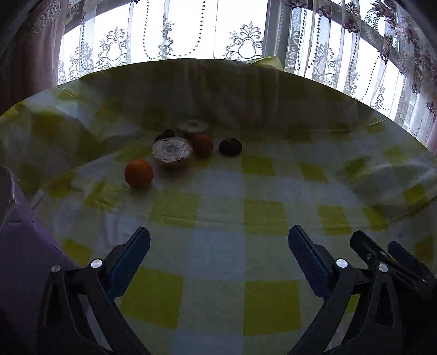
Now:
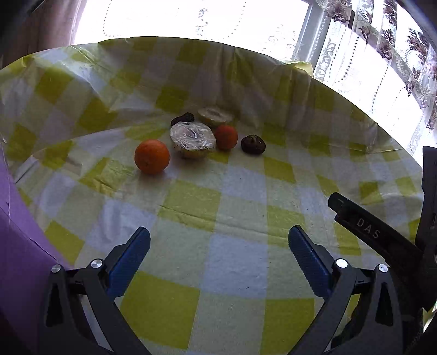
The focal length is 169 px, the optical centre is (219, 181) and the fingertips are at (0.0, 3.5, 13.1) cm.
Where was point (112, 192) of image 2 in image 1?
[110, 208]
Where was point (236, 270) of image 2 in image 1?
[216, 258]
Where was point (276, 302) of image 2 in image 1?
[255, 284]
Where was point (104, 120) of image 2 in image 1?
[96, 149]
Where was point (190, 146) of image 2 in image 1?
[169, 159]
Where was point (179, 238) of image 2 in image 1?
[165, 237]
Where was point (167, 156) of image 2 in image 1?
[150, 171]
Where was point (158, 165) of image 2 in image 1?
[144, 179]
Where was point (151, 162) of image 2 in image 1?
[138, 178]
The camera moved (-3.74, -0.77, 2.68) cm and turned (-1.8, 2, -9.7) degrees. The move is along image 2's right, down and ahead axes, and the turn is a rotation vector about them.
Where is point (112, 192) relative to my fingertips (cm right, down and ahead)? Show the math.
Match in image 1: (110, 208)
Lens distortion: too large to triangulate
Estimated depth: about 15.9 cm
Right of the camera: about -11.9 cm
Down from the camera: about 1.2 cm
From the fingertips = (right, down, depth) - fingertips = (-11.9, 1.2, 15.9) - (0.0, 3.5, 13.1) = (-11.9, -2.3, 2.8) cm
Between the fingers? no
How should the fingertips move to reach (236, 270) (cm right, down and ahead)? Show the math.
Match in image 1: (216, 258)
Lens distortion: too large to triangulate
Estimated depth: about 13.5 cm
Right of the camera: about 1.5 cm
Down from the camera: about 8.0 cm
From the fingertips = (right, down, depth) - fingertips = (1.5, 8.0, 13.5) - (0.0, 3.5, 13.1) = (1.5, 4.5, 0.4) cm
Between the fingers? no
